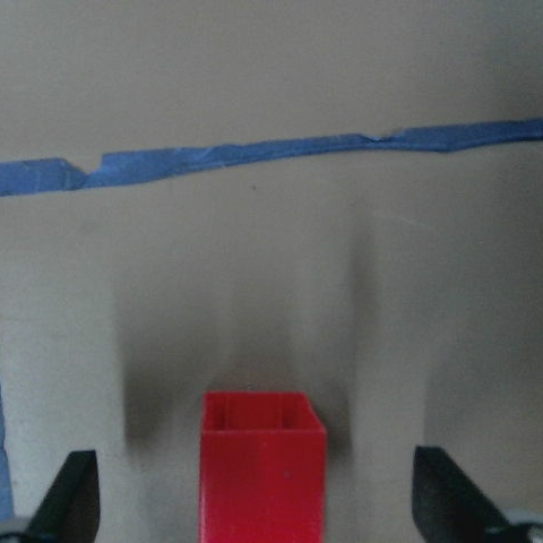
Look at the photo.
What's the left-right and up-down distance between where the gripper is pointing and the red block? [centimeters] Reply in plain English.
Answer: You'd go 0.0cm right and 1.4cm up.
